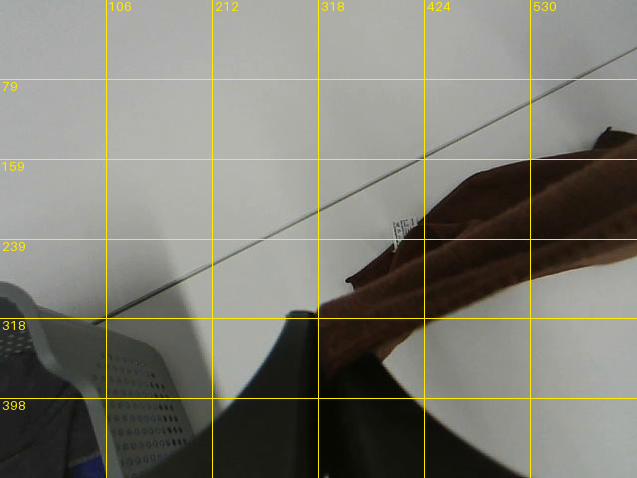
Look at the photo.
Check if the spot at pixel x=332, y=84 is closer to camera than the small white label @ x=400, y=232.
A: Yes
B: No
B: No
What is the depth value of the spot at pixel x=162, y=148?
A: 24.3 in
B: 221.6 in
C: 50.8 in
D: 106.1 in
A: 24.3 in
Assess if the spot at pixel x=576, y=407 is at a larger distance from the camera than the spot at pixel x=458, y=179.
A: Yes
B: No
B: No
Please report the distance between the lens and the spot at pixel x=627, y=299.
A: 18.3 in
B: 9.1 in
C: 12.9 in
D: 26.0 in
A: 18.3 in
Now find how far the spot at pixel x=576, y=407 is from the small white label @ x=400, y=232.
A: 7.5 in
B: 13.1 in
A: 7.5 in
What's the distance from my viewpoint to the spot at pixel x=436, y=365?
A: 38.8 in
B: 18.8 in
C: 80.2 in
B: 18.8 in
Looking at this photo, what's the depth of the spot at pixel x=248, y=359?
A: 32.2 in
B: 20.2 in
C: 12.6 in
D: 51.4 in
B: 20.2 in
